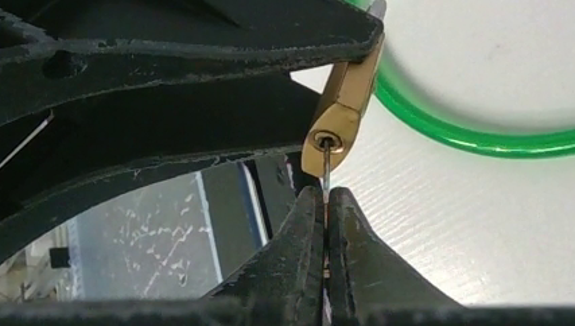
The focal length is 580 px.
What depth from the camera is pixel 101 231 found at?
0.736m

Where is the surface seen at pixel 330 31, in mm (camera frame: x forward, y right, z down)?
(151, 12, -35)

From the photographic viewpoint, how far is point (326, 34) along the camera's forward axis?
0.150 meters

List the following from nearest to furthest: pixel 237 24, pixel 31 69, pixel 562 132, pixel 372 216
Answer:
pixel 31 69, pixel 237 24, pixel 562 132, pixel 372 216

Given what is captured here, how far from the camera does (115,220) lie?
2.293 feet

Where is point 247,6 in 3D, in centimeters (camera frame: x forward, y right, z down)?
(15.3, -1.0, -4.2)

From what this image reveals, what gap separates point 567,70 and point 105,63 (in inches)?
8.50

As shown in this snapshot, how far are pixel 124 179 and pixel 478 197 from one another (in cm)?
19.4

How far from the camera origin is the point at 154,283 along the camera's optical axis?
23.84 inches

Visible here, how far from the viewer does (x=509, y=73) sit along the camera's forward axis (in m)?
0.286

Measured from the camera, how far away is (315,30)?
0.495ft

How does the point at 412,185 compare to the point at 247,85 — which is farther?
the point at 412,185

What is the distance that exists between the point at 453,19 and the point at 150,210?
0.406 meters

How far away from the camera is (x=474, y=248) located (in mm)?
302

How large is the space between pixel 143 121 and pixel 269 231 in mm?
282

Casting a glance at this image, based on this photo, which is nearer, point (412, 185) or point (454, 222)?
point (454, 222)

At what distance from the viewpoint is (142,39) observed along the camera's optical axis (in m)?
0.142

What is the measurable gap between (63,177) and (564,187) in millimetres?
213

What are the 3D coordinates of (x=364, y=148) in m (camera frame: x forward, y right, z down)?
(0.370, 0.050, -0.009)

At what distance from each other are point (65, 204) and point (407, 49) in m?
0.232

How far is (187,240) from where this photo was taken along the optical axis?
55.0 cm

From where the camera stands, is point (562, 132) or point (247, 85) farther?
point (562, 132)

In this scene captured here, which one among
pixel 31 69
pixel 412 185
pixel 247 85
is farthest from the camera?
pixel 412 185
